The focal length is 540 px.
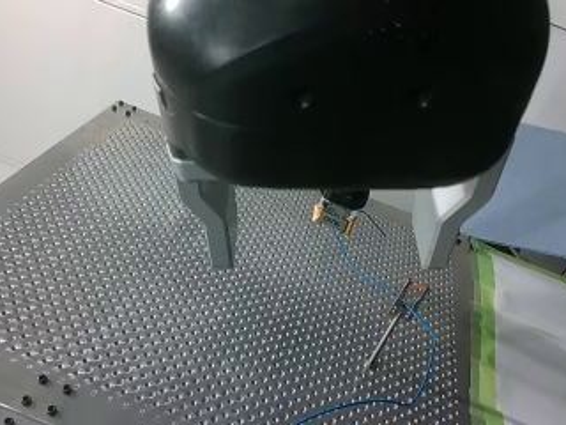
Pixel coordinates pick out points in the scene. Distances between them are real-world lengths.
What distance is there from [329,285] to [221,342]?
23.3cm

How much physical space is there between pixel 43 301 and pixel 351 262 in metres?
0.50

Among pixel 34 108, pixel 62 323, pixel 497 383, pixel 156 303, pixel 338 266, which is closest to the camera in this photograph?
pixel 62 323

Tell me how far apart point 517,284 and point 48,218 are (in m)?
0.86

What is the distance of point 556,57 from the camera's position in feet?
4.84

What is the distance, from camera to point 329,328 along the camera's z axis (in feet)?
2.65

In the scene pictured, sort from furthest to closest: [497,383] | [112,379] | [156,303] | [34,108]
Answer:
[34,108] > [497,383] > [156,303] > [112,379]

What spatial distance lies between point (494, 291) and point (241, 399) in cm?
57.4

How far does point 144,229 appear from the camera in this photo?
0.87m

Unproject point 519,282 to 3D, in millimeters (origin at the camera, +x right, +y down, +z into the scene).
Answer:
(468, 139, 1060)

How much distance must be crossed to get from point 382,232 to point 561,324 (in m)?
0.37

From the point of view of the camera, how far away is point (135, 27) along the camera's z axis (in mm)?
1561

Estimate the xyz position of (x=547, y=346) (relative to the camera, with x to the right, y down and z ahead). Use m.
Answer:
(0.465, 0.235, 0.938)

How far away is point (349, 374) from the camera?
747mm

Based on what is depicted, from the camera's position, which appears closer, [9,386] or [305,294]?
[9,386]

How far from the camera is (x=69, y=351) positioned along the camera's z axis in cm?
65.2

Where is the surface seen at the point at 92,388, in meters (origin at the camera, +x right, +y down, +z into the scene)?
(-0.220, 0.204, 0.620)

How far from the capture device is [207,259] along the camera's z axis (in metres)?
0.85

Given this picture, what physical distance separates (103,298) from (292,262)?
0.32m

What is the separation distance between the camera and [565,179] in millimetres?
1293

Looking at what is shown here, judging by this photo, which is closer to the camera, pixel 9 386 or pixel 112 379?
pixel 9 386

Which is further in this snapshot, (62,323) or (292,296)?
(292,296)

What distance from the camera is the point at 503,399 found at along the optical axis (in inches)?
31.30
